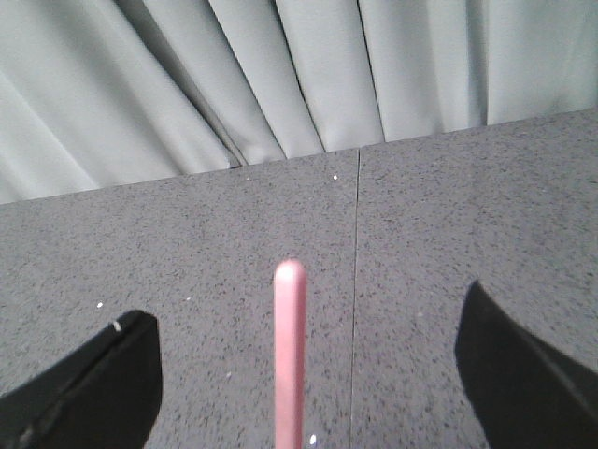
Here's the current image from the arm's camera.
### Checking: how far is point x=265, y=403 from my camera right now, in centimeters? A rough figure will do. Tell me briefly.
Maybe 33cm.

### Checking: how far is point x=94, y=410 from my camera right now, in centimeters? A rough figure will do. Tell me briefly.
Maybe 8cm.

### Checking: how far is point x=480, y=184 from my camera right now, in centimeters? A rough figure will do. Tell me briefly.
Maybe 43cm.

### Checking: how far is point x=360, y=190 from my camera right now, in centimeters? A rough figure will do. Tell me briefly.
Maybe 47cm.

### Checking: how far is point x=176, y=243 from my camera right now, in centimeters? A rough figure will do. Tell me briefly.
Maybe 49cm.

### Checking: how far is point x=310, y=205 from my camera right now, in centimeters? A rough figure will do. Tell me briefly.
Maybe 48cm.

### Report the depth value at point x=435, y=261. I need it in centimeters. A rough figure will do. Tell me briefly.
38cm.

